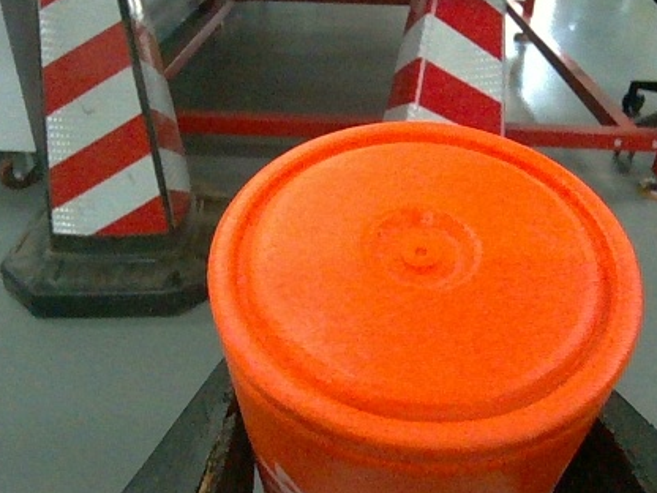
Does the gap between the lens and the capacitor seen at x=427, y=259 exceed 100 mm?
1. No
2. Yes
1.
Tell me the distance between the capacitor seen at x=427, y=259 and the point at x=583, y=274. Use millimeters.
17 mm
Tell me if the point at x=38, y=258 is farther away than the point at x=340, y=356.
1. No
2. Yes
2.
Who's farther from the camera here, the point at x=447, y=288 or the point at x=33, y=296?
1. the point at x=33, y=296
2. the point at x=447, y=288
1.
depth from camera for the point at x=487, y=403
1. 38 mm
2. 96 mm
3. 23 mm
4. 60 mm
4.
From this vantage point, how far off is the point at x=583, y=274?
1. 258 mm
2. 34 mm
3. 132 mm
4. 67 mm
4.
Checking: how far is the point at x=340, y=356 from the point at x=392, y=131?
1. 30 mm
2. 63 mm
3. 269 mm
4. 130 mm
1.
